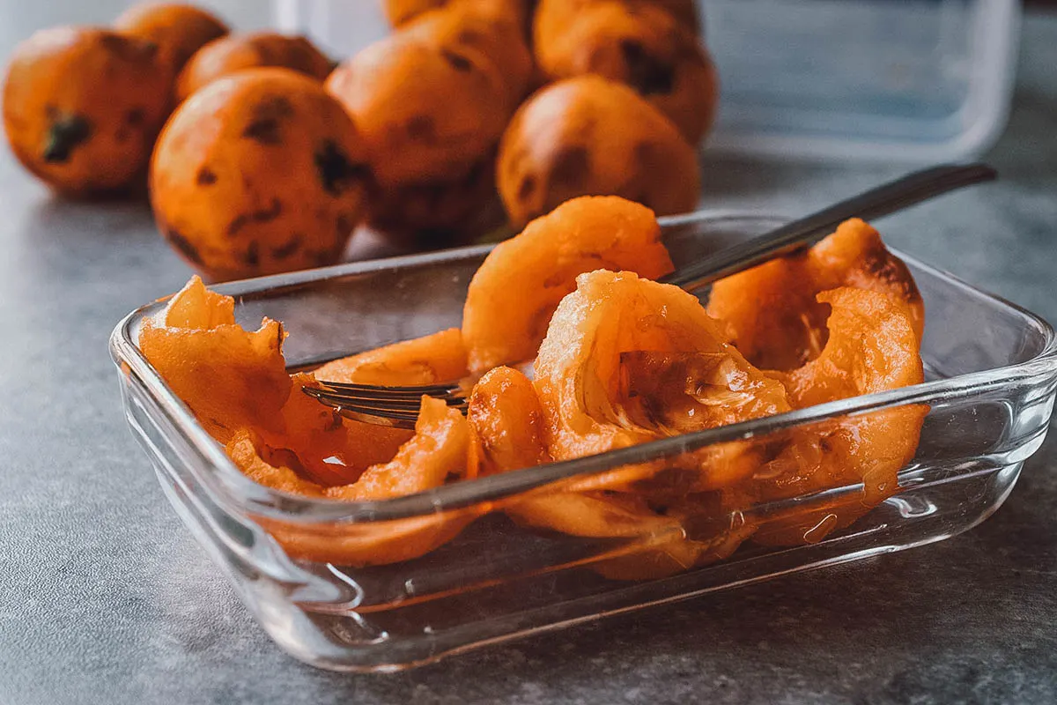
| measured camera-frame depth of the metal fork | 42.9 cm |
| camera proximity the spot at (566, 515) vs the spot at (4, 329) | the spot at (566, 515) |
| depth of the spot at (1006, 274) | 59.4 cm |
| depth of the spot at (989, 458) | 37.0 cm |
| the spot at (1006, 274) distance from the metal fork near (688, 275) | 20.3 cm |
